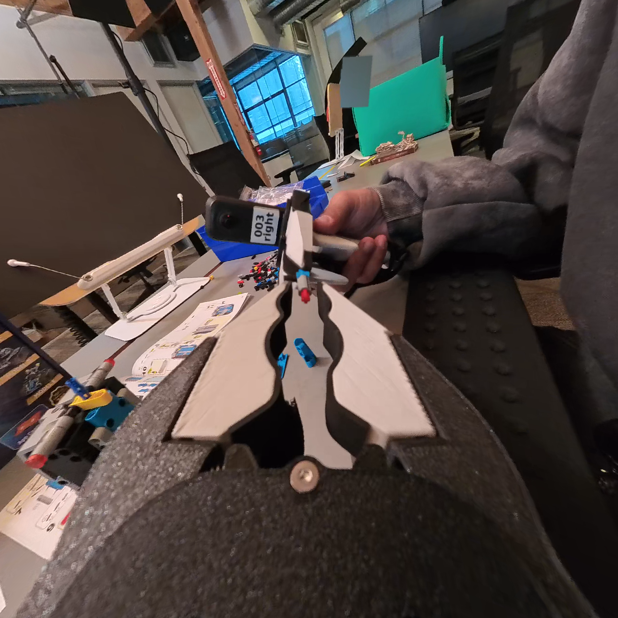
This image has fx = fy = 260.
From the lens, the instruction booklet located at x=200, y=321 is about 0.460 m away.
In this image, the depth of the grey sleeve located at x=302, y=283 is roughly 0.151 m.
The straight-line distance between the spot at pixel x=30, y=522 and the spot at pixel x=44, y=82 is 4.860 m.
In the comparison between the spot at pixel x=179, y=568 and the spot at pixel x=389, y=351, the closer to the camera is the spot at pixel x=179, y=568.
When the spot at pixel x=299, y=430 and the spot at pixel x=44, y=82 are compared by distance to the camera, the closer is the spot at pixel x=299, y=430.
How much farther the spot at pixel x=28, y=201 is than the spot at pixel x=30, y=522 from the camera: 0.171 m.
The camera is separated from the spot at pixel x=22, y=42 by 2.875 m.
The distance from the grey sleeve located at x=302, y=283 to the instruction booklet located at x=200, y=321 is 0.363 m.
